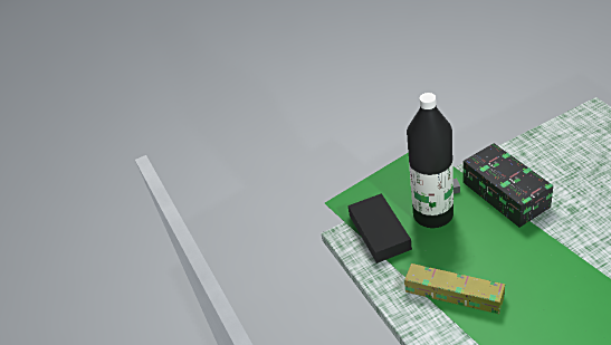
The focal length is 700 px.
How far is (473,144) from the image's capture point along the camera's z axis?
103.00 inches

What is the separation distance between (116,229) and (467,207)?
1.52 meters

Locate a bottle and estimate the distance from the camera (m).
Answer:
[430, 164], 1.337 m

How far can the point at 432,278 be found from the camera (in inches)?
51.74

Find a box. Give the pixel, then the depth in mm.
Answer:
[507, 184], 1423 mm

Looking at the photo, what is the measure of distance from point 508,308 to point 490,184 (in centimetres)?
28.2

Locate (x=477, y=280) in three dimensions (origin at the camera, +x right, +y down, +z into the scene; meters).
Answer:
(0.325, 0.205, 1.292)

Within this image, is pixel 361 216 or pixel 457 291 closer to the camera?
pixel 457 291

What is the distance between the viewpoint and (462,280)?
1298 millimetres

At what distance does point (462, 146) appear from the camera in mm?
2616

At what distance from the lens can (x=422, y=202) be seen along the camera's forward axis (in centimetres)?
141.7

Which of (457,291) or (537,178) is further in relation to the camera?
(537,178)

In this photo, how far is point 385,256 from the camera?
1409mm

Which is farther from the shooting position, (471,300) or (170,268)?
(170,268)

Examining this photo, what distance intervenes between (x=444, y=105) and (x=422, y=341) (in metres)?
1.70

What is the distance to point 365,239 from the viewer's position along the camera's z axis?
1436 millimetres

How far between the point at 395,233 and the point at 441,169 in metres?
0.17

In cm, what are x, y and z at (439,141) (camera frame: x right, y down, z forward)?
(25.3, -5.9, 130.3)

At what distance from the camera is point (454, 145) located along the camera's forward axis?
2629 millimetres
